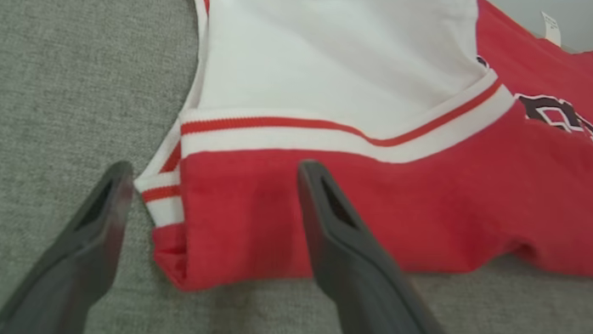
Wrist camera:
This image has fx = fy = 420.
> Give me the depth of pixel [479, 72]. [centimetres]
It's about 17.9cm away.
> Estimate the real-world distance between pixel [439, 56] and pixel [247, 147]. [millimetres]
Estimated: 98mm.
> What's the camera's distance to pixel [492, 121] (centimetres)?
It's about 17.4cm away.
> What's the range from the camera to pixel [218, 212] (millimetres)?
Somewhere near 112mm.
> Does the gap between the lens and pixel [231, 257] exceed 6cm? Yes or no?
Yes.
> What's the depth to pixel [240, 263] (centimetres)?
The camera is 11.1cm from pixel [240, 263].
